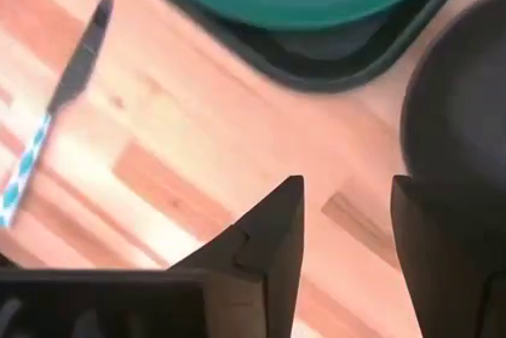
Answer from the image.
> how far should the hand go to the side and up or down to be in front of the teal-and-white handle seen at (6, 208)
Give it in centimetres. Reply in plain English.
Centering the claw on the teal-and-white handle seen at (6, 208) means moving it 27.3 centimetres left and 13.3 centimetres down.
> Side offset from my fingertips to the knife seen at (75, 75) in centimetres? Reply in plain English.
For the fingers to line up with the knife, the hand should shift 19.5 centimetres left.
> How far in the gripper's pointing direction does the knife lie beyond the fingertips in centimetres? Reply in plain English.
Ignoring sideways offset, the knife is ahead of the fingertips along the gripper's pointing direction by 20.4 centimetres.
